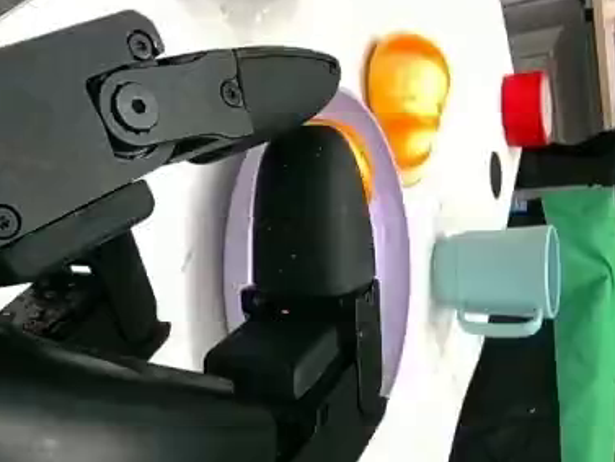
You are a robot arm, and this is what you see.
(1) depth check: the plate seen at column 397, row 320 vs the mug seen at column 496, row 278, which is farther
Solution: mug
(2) Can you tell how far the table bread seen at column 407, row 80 is from the camera in centimeters? No need to be exact. Digits only.
Solution: 43
(3) How far is it from the mug seen at column 496, row 278 over to the table bread seen at column 407, row 80 in centimeters? No need to be exact. Digits only.
Solution: 19
(4) What is the true 3D distance from the plate seen at column 397, row 320 to the spot at pixel column 570, row 262 in centimeters? No need to be exact. Digits only.
Solution: 80
(5) Distance to the spot at pixel column 343, row 41 exceeds distance to the spot at pixel column 186, row 358 by how much in centimeters? No need to be exact. Digits only.
Solution: 15
(6) Depth estimate for the spot at pixel column 188, row 310, please. [centimeters] No need to be exact. Digits only.
Solution: 27
